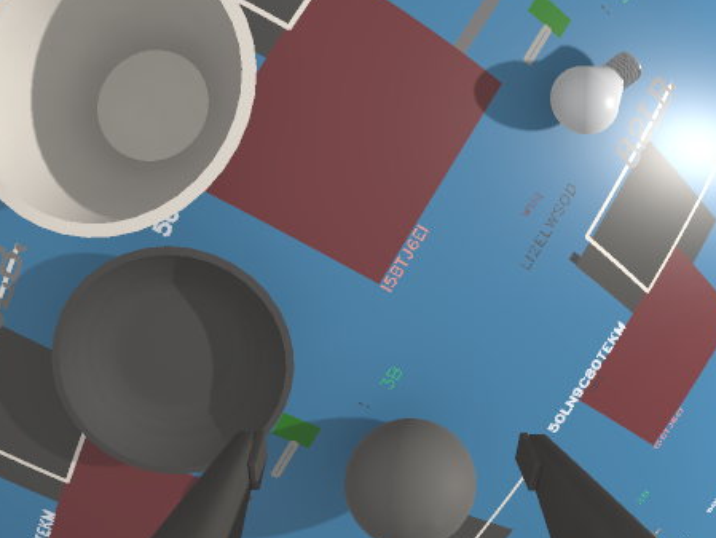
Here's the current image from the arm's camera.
<question>From where the fingers are now, what move reaches the bulb seen at (592, 93)? Give all three directions.</question>
<answer>Right 8.0 centimeters; up 9.3 centimeters; forward 9.0 centimeters.</answer>
<question>From where the fingers are now, what move reaches the ball seen at (410, 484)? Give all three directions.</question>
<answer>Right 1.1 centimeters; down 5.0 centimeters; forward 4.9 centimeters.</answer>
<question>From where the fingers are now, what move reaches the cup seen at (107, 94)? Give all three directions.</question>
<answer>Left 9.6 centimeters; up 9.1 centimeters; forward 7.1 centimeters.</answer>
